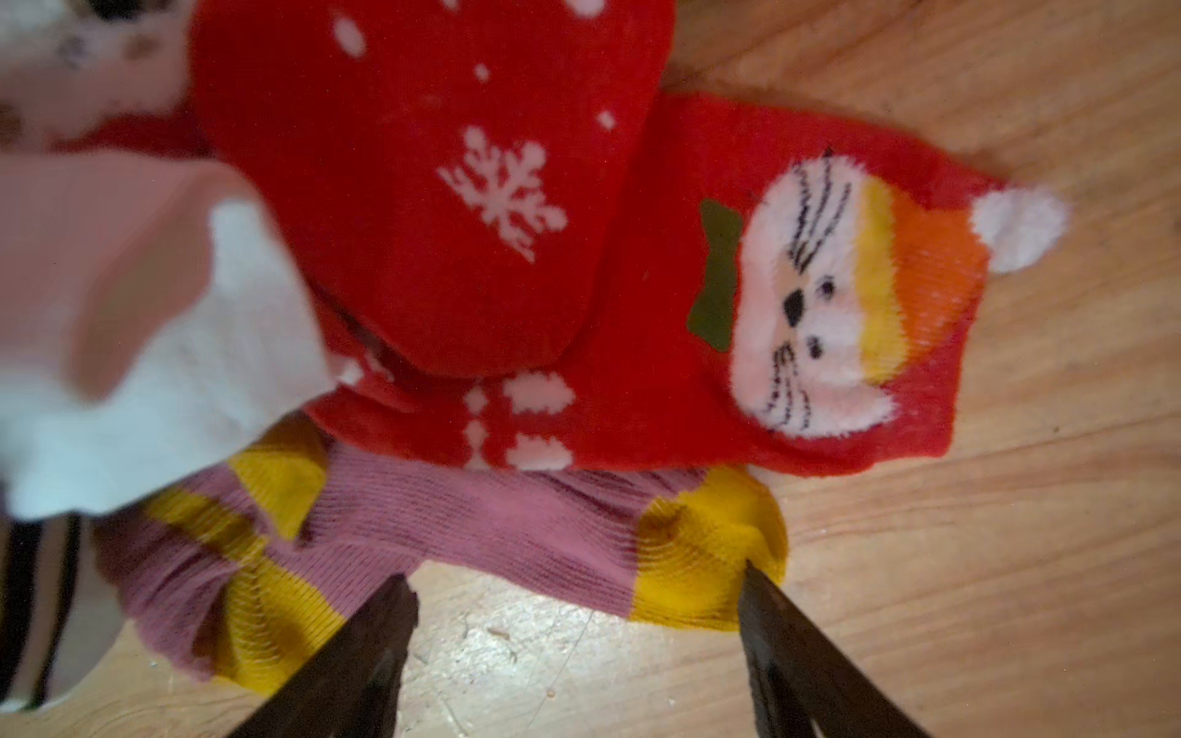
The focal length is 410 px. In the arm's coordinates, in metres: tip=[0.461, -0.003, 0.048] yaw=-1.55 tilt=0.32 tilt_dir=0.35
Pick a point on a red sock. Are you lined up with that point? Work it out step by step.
Red sock: at (777, 349)
Where the gripper would land: (588, 541)
Error right in the picture ≈ 0.046 m
Error up in the picture ≈ 0.052 m
Picture right, in the arm's axes = (cos(yaw), sin(yaw)) = (cos(-1.55), sin(-1.55)) = (0.021, -1.000)
Picture up, in the arm's axes = (-sin(yaw), cos(yaw)) = (1.000, 0.021)
Move = error right × picture right + error up × picture up = 0.046 × (0.021, -1.000) + 0.052 × (1.000, 0.021) = (0.053, -0.045) m
New position = tip + move = (0.461, -0.003) + (0.053, -0.045) = (0.514, -0.048) m
Length of the move = √(0.053² + (-0.045)²) = 0.070 m
Lined up (within 0.02 m)? 0.070 ≥ 0.02, so no
